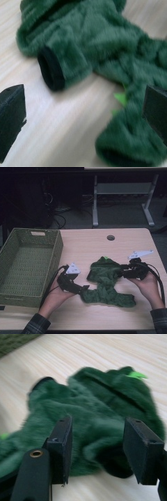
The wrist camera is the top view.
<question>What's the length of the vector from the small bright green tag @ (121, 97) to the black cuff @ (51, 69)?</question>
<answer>approximately 8.5 cm</answer>
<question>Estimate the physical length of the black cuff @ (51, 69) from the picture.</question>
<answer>approximately 4.9 cm</answer>
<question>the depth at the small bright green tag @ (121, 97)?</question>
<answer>approximately 17.3 cm</answer>
